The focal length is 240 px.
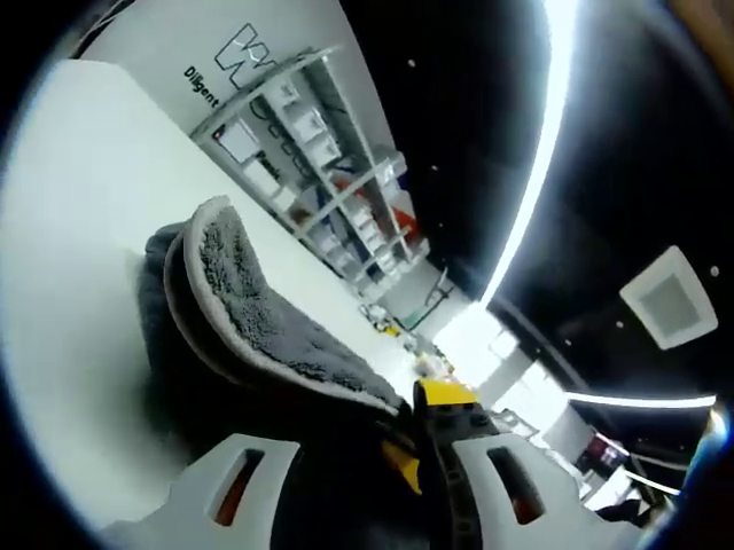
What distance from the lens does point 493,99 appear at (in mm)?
1616

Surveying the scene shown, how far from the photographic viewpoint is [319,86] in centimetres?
183.4

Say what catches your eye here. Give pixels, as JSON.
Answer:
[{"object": "smooth white desk", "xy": [80, 264]}]

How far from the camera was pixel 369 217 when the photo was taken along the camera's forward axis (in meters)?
3.273

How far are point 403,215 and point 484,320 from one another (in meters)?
3.190

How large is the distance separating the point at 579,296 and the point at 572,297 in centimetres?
16.6

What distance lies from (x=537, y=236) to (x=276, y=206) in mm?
3266

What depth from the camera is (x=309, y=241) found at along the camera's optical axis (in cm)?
288.3

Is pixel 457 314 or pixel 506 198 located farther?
pixel 457 314

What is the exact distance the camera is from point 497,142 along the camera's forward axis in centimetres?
206.3

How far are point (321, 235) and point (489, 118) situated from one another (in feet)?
8.211

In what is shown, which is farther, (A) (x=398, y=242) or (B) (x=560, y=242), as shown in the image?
(A) (x=398, y=242)

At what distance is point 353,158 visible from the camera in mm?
2887

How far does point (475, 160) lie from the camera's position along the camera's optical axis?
2553 millimetres

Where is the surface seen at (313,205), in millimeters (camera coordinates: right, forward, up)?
(-790, 3199, 946)

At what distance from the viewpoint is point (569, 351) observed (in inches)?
141.25

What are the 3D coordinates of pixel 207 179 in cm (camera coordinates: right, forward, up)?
(-40.2, 46.5, 23.3)
